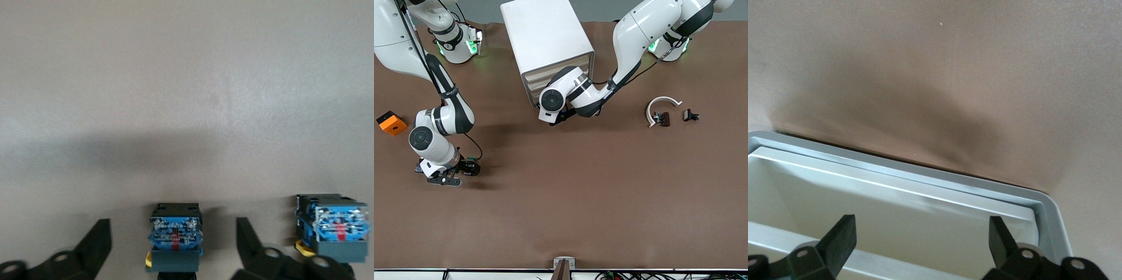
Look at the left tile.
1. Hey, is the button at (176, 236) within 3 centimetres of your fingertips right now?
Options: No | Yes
Yes
